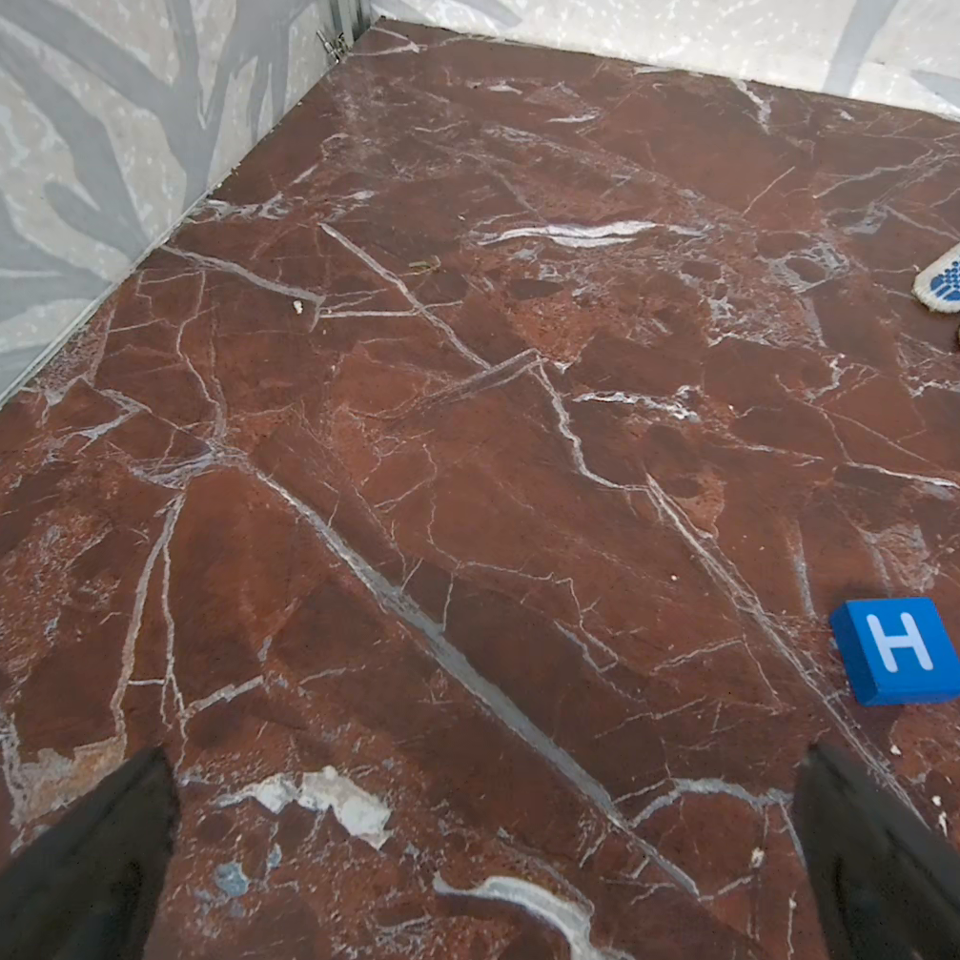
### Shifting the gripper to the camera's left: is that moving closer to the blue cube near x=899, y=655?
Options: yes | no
no

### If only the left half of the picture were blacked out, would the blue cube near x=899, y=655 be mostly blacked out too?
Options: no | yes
no

